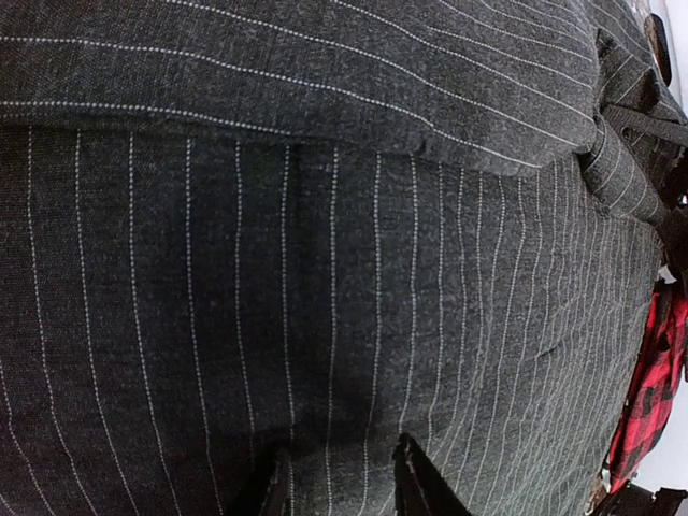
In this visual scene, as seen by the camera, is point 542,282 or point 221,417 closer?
point 221,417

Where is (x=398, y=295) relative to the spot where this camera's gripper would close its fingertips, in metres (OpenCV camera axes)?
(0.015, -0.044, 0.010)

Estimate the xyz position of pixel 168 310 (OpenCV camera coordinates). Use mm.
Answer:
(-35, 11, 72)

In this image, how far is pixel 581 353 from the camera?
0.574 ft

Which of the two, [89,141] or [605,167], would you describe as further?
[605,167]

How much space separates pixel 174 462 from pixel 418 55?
120mm

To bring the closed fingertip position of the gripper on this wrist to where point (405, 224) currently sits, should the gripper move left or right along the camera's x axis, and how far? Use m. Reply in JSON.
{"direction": "right", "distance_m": 0.018}

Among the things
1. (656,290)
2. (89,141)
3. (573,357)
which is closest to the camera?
(89,141)

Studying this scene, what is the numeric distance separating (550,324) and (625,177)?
3.31 inches

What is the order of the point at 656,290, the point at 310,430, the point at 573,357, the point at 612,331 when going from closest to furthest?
the point at 310,430, the point at 573,357, the point at 612,331, the point at 656,290

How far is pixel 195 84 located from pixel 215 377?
0.062m

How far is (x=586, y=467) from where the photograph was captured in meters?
0.233

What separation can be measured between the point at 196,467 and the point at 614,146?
0.672 ft

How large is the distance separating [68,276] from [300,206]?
0.055 meters

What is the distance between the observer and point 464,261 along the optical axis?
0.383 feet

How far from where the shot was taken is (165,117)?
0.062 metres

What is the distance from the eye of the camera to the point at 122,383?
6.7 cm

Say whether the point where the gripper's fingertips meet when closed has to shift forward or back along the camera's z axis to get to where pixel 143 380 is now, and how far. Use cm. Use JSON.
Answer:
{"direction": "back", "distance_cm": 2.3}

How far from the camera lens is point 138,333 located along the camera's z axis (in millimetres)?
68

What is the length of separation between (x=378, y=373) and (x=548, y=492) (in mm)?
211

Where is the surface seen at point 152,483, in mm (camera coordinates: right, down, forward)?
(-44, 54, 71)

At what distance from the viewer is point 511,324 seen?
13.2 cm

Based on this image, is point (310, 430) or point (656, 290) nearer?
point (310, 430)

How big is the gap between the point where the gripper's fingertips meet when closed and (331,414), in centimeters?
1.3

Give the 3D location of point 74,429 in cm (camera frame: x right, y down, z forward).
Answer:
(-5.9, 3.8, 6.3)

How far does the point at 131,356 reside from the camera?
68 millimetres

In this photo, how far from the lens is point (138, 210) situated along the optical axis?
67mm
